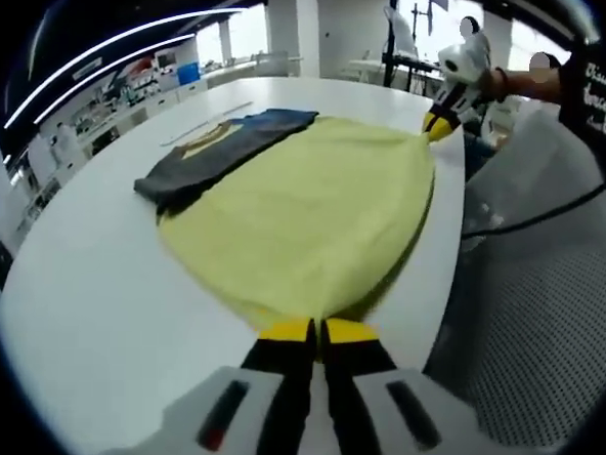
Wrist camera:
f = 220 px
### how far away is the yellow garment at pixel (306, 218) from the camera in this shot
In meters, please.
0.212 meters

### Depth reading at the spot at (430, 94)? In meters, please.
1.493 meters

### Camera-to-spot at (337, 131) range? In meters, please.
0.354 meters

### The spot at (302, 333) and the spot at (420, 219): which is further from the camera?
The spot at (420, 219)

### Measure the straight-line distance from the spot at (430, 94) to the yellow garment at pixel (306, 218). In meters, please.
2.150 meters

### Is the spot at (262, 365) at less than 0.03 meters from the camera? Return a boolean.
False

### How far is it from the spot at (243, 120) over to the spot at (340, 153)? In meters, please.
0.268 meters

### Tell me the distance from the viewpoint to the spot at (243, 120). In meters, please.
0.433 meters

